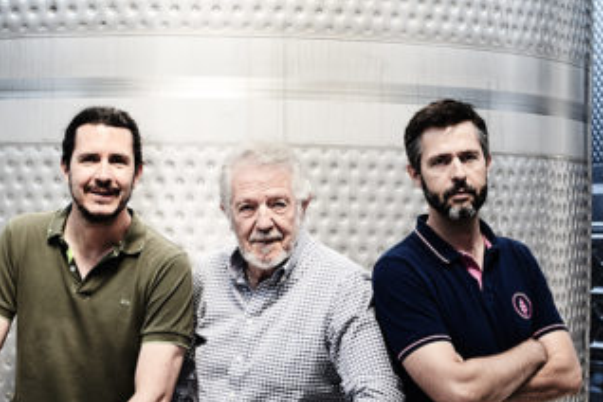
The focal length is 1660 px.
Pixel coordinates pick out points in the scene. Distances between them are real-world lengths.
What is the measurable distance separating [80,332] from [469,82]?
48.1 inches

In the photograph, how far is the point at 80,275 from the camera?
3695 millimetres

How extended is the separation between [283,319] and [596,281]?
216 inches

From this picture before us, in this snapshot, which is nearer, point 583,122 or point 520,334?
point 520,334

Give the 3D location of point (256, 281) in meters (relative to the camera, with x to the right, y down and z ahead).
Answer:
(-0.10, 0.18, 3.66)

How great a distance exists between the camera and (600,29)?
8978 millimetres

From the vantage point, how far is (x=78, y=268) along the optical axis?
370 centimetres

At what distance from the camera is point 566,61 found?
4542 millimetres

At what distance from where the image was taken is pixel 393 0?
4096mm

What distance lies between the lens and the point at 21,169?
159 inches

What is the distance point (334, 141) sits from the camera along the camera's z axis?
4.05m

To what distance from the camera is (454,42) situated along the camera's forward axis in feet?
13.7

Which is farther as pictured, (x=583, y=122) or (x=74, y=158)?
(x=583, y=122)

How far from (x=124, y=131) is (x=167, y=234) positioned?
387mm

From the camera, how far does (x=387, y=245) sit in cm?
408

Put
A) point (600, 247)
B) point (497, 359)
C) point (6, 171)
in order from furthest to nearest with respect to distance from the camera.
1. point (600, 247)
2. point (6, 171)
3. point (497, 359)

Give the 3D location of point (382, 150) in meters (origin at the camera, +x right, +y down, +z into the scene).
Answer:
(0.20, -0.12, 4.10)

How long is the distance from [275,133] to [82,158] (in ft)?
1.84

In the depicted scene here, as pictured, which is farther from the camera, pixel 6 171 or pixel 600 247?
pixel 600 247

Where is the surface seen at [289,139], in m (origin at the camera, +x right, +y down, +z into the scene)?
(-0.03, -0.15, 4.02)

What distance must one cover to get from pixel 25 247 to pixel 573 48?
1699 mm

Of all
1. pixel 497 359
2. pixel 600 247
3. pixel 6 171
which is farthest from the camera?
pixel 600 247

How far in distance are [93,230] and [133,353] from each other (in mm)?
288
